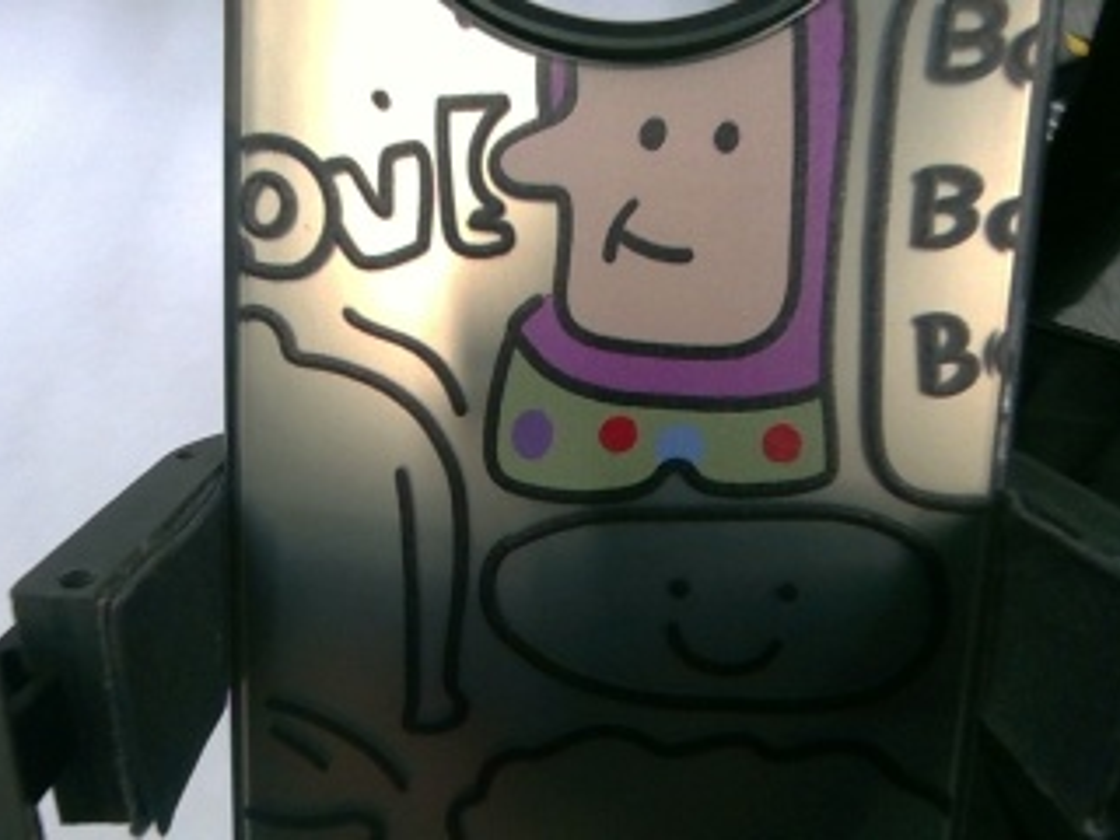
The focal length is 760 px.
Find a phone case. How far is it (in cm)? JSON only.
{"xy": [628, 239], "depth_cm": 7.1}
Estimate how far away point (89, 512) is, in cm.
17.5
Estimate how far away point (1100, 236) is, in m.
0.39
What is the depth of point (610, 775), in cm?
7.8
